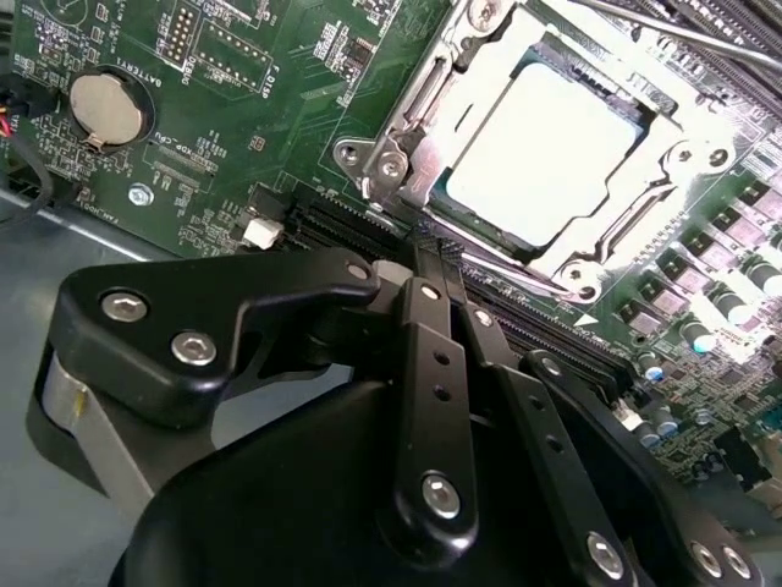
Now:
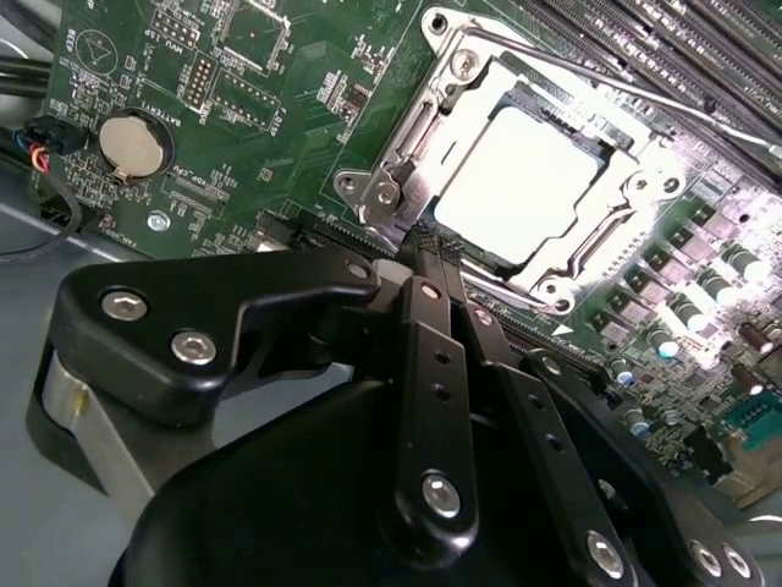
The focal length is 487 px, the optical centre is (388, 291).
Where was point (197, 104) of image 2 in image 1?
[179, 61]
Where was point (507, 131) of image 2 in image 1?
[532, 92]
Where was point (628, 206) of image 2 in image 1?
[668, 181]
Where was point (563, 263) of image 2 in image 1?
[591, 246]
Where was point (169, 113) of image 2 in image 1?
[147, 71]
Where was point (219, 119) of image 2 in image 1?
[204, 78]
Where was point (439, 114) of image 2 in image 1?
[453, 72]
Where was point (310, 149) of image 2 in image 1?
[307, 114]
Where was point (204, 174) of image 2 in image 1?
[189, 142]
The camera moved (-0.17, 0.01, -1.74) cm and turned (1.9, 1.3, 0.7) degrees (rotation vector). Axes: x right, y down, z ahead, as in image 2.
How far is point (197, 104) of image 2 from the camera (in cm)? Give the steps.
Same point in image 1: (179, 61)
Lens distortion: small
Corrected for the turn = (179, 61) rotated by (-1.9, -1.3, -0.7) degrees = (166, 81)
Shift in x = 166 − 197 = -31 px
Pixels from centre = 166 − 388 = -222 px
Depth = (focal length × move right − pixels from centre × move ahead) ÷ shift = (487 × (-0.17) − (-222) × (-1.74)) ÷ (-31) = (-82.79 − 386.28) ÷ (-31) = -469.07 ÷ (-31) = 15.1 cm
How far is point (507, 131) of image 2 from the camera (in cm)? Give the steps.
Same point in image 1: (532, 92)
Lens distortion: small
Corrected for the turn = (532, 92) rotated by (-1.9, -1.3, -0.7) degrees = (516, 110)
Shift in y = 110 − 131 = -21 px
Pixels from centre = 110 − 291 = -181 px
Depth = (focal length × move down − pixels from centre × move ahead) ÷ shift = (487 × 0.01 − (-181) × (-1.74)) ÷ (-21) = (4.87 − 314.94) ÷ (-21) = -310.07 ÷ (-21) = 14.8 cm
